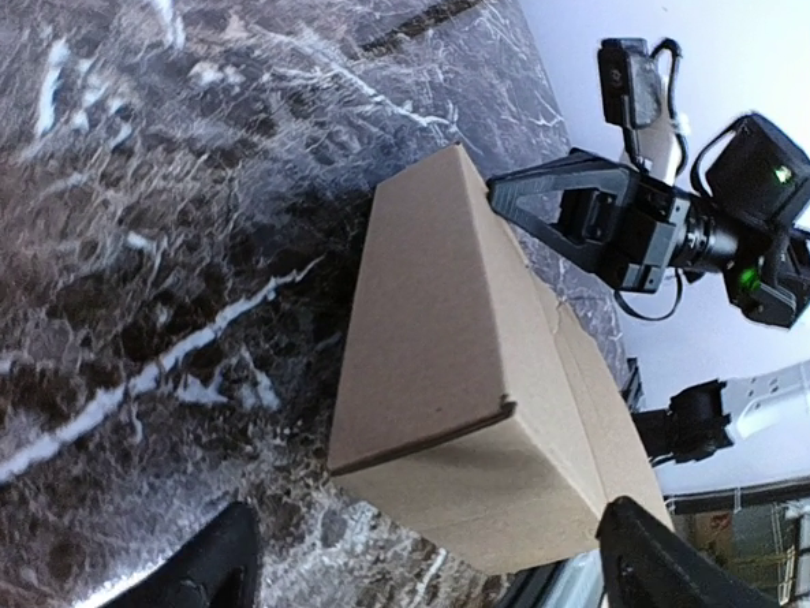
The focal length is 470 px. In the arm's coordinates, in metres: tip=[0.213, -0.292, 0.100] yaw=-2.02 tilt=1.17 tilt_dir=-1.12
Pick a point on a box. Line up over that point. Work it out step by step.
Box: at (484, 429)
Spot straight below the gripper: (219, 496)
Gap right in the image: about 0.010 m
Gap up in the image: about 0.023 m
Image right, in the arm's axes = (cos(yaw), sin(yaw)) = (cos(-2.02), sin(-2.02)) = (-0.434, -0.901)
Image up, in the arm's axes = (-sin(yaw), cos(yaw)) = (0.901, -0.434)
Move = gap right * image right + gap up * image up = 0.010 * (-0.434, -0.901) + 0.023 * (0.901, -0.434) = (0.016, -0.019) m
Goal = tip + move = (0.213, -0.292) + (0.016, -0.019) = (0.229, -0.311) m
Distance to move = sqrt(0.016^2 + (-0.019)^2) = 0.025 m
Already lined up (within 0.02 m)? 0.025 >= 0.02, so no
